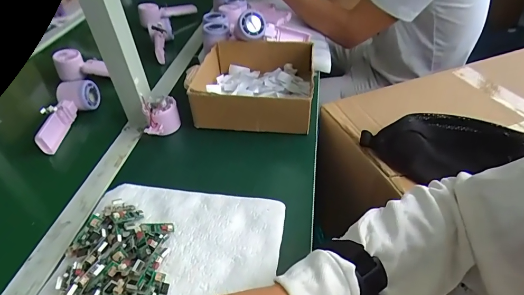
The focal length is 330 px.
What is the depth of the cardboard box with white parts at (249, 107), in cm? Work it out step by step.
Opposite edges: (187, 89), (314, 88)
True size ~ 23.9 cm
Apparent size = sqrt((314 - 187)**2 + (89 - 88)**2) = 127 px
Distance = focal length * true size / apparent size = 330 * 23.9 / 127 = 62.1 cm
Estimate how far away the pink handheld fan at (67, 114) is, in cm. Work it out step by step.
Opposite edges: (93, 81), (35, 143)
True size ~ 15.4 cm
Apparent size = sqrt((93 - 35)**2 + (143 - 81)**2) = 85 px
Distance = focal length * true size / apparent size = 330 * 15.4 / 85 = 59.8 cm
